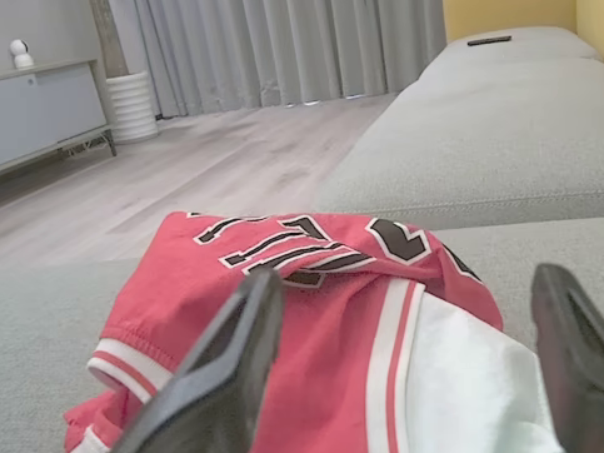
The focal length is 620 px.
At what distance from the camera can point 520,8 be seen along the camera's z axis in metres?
2.77

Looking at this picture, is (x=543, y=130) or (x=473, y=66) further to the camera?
(x=473, y=66)

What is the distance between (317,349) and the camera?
0.28 meters

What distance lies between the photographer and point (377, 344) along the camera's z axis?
0.924 ft

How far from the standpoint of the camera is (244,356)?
9.1cm

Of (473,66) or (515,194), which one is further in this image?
(473,66)

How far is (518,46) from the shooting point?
1860 mm

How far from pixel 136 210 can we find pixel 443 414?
7.119 ft

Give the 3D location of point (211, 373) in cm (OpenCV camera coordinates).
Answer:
(-1.2, 2.0, 8.7)

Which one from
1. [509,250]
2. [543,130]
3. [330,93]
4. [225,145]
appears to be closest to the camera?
[509,250]

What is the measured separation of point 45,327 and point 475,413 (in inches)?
14.07

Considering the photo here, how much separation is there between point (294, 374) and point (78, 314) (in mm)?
283

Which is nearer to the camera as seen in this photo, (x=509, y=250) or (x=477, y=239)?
(x=509, y=250)

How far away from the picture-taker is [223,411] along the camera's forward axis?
83 millimetres

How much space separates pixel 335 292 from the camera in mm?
295

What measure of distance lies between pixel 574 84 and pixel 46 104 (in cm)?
251.0

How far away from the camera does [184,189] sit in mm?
2492

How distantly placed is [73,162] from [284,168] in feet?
4.78

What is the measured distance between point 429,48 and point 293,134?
1261 mm

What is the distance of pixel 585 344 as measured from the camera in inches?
3.28

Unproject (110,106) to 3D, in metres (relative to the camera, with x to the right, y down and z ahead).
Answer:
(-1.010, -0.640, 3.503)

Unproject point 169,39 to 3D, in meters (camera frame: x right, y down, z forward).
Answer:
(-0.877, -1.260, 4.351)

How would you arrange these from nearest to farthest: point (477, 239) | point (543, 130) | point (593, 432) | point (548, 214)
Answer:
point (593, 432)
point (477, 239)
point (548, 214)
point (543, 130)
